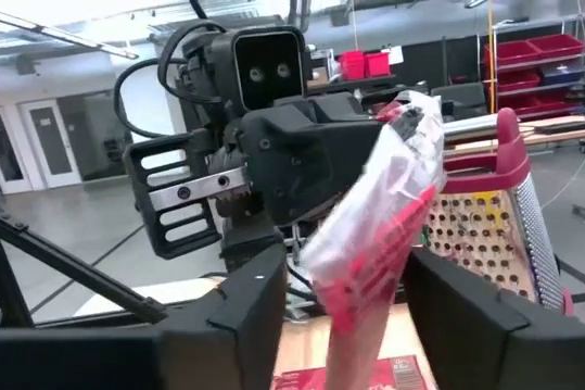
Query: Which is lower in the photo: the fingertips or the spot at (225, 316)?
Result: The spot at (225, 316).
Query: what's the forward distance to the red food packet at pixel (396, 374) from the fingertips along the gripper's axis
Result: 20.0cm.
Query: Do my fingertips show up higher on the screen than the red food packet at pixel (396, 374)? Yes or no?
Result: Yes.
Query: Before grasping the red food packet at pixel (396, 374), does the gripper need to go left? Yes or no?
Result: No.
